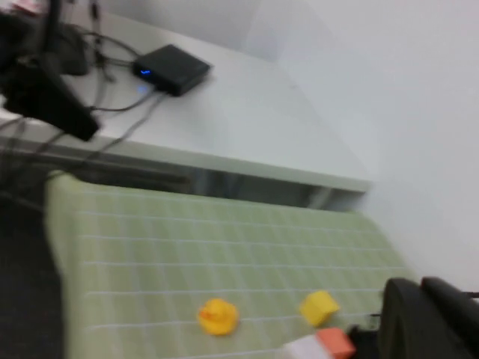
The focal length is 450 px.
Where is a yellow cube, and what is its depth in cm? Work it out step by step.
Position in the image: (320, 308)
Edges: (305, 318), (331, 295)
Apparent size = √((331 - 305)² + (318 - 295)²) = 35 px
True size ≈ 4.9 cm
Distance = focal length · true size / apparent size = 450 · 4.9 / 35 = 63.0 cm
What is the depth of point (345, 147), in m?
1.091
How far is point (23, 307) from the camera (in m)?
1.375
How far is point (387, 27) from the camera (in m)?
1.036
